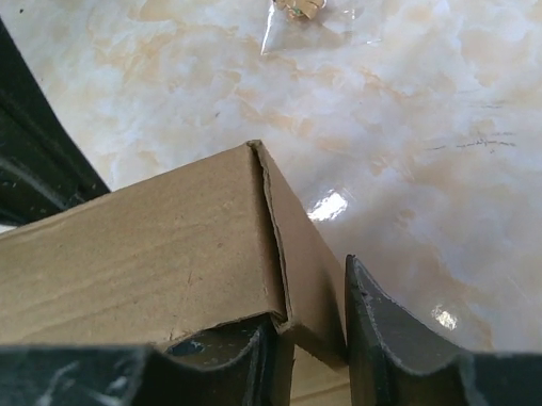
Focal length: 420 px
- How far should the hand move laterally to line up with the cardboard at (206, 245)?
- left by 2.6 centimeters
